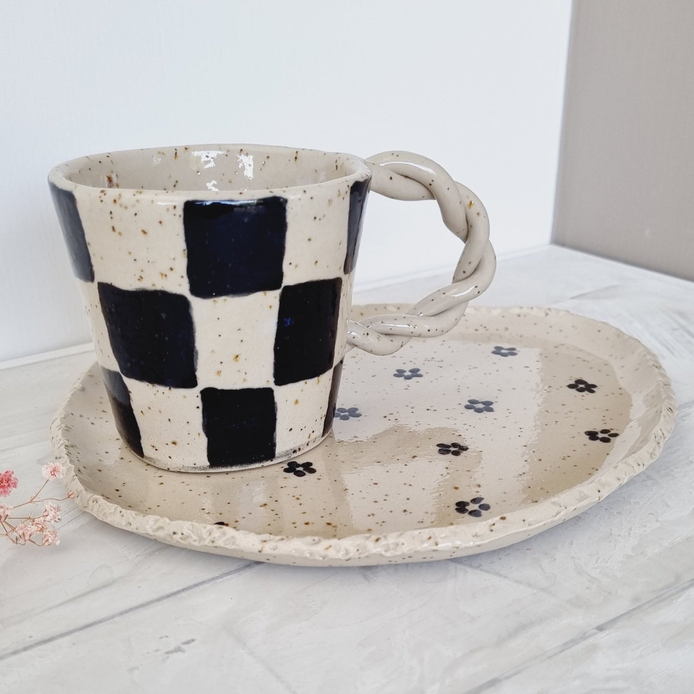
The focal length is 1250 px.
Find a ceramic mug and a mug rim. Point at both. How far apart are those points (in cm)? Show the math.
Ceramic mug: at (239, 287), depth ~ 35.4 cm
Mug rim: at (79, 162), depth ~ 38.8 cm
Gap across the image ~ 6.7 cm
Depth gap = 38.8 - 35.4 = 3.4 cm
Distance = sqrt(gap across the image**2 + depth gap**2) = sqrt(6.7**2 + 3.4**2) = 7.5 cm
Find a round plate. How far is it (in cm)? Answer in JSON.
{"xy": [405, 451], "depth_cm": 39.3}
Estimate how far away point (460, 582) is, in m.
0.33
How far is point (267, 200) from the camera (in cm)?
34.4
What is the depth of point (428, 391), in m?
0.44
